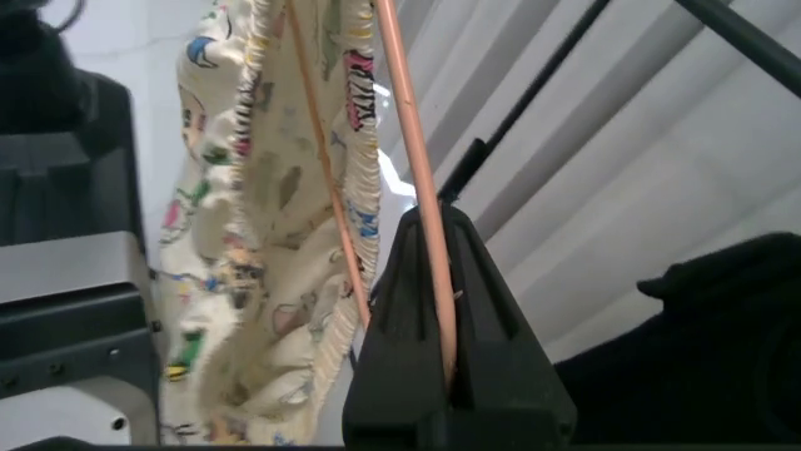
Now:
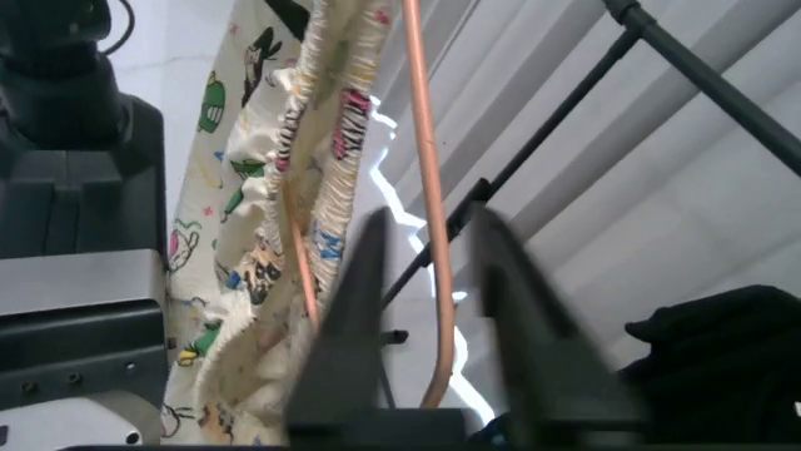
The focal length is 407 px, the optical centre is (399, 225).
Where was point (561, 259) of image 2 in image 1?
[566, 214]
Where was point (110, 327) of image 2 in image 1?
[88, 313]
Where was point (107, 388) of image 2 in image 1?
[90, 375]
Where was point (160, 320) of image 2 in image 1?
[140, 304]
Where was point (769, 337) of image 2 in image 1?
[782, 278]
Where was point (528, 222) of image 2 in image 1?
[531, 178]
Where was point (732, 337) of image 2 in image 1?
[744, 281]
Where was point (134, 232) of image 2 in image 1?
[107, 214]
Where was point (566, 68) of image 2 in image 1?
[561, 14]
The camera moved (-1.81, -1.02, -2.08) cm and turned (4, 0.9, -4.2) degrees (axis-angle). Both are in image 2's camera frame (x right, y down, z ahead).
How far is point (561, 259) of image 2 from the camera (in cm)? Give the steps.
Same point in image 1: (566, 214)
Lens distortion: small
Without the rotation = (566, 214) rotated by (-4, -0.9, 4.2) degrees = (558, 254)
Parallax in y = 254 - 259 = -5 px, too small to triangulate
Estimated depth ≈ 110.3 cm
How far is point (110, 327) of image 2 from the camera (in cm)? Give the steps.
Same point in image 1: (88, 313)
Lens distortion: small
Without the rotation = (88, 313) rotated by (-4, -0.9, 4.2) degrees = (66, 320)
Parallax in x = 66 - 110 = -44 px
Pixels from centre = 66 - 399 = -333 px
Depth = (focal length × move right - pixels from centre × move ahead) / parallax = (407 × (-1.81) - (-333) × (-2.08)) / (-44) = (-736.67 - 692.64) / (-44) = -1429.31 / (-44) = 32.5 cm
